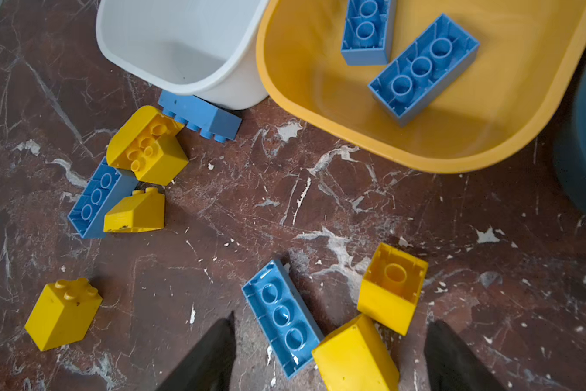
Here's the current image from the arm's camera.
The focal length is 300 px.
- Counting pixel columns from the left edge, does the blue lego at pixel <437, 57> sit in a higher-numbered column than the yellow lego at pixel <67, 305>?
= yes
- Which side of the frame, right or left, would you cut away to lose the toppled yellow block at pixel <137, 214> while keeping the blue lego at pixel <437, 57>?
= left
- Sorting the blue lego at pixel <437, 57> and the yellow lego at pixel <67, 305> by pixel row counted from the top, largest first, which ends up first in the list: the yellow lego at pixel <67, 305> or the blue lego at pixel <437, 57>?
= the yellow lego
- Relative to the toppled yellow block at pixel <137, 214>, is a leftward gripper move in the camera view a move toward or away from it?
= toward
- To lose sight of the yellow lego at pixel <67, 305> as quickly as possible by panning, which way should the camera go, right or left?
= right
